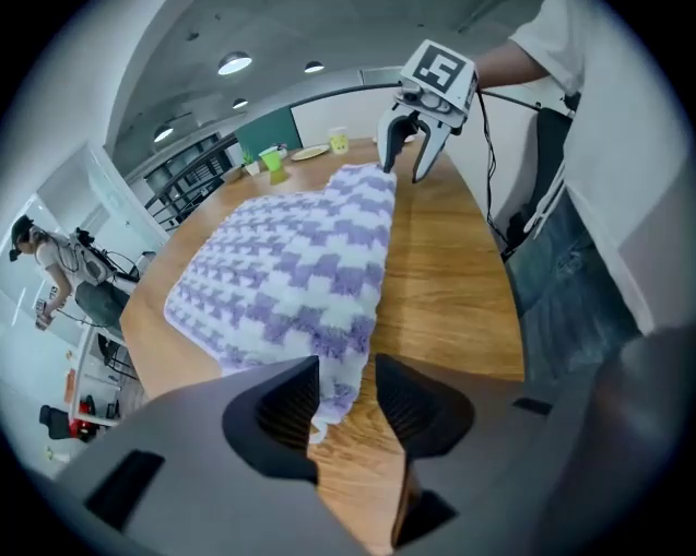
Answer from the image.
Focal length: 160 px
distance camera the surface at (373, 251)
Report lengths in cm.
16.4 centimeters
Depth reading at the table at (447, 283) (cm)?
15.4 centimeters
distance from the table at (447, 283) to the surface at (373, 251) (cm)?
8.4 centimeters
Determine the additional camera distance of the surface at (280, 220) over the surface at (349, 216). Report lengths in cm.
5.9 centimeters
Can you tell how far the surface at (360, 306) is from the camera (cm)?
13.8 centimeters
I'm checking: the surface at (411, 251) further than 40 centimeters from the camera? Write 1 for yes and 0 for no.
0
